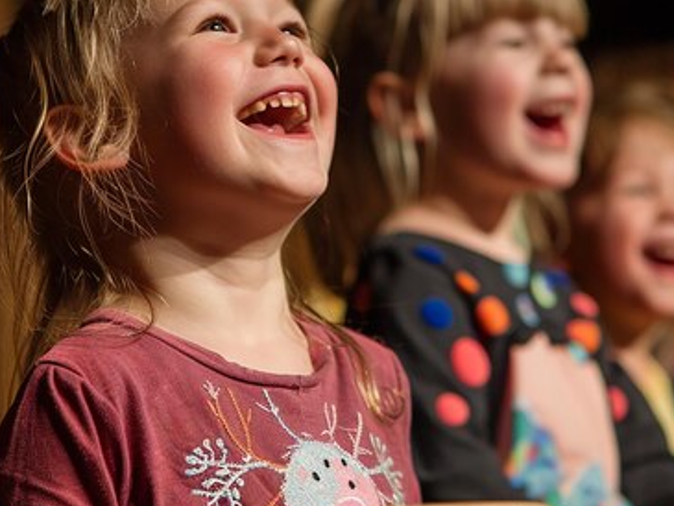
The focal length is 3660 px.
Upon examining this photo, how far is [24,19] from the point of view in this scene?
388cm

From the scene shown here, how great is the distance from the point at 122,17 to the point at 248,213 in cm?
25

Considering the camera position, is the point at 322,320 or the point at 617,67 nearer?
the point at 322,320

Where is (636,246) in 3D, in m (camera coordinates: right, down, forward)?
(0.48, -0.01, 5.88)

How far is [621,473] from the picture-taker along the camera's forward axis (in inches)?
204

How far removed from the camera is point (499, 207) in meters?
5.22

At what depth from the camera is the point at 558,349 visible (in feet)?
16.4

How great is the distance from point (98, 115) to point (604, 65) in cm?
348

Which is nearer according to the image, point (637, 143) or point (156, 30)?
point (156, 30)

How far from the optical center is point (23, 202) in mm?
3788

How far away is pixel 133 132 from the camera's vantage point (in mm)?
3718

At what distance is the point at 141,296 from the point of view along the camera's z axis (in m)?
3.68

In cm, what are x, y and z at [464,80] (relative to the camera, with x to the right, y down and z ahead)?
(18, -24, 513)

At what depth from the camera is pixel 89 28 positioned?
12.2 feet

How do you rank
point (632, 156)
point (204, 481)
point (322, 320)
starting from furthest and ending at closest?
point (632, 156) > point (322, 320) > point (204, 481)

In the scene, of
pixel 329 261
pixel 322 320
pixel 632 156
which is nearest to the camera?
pixel 322 320

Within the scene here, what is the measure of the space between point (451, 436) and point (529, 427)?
11.6 inches

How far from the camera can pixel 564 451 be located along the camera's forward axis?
4.82 metres

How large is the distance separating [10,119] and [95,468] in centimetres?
66

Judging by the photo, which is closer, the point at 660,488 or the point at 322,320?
the point at 322,320

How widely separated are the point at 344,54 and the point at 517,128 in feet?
1.48

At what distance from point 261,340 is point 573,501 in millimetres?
1154

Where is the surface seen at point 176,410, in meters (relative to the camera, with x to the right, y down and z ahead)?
(-0.15, 0.15, 3.43)
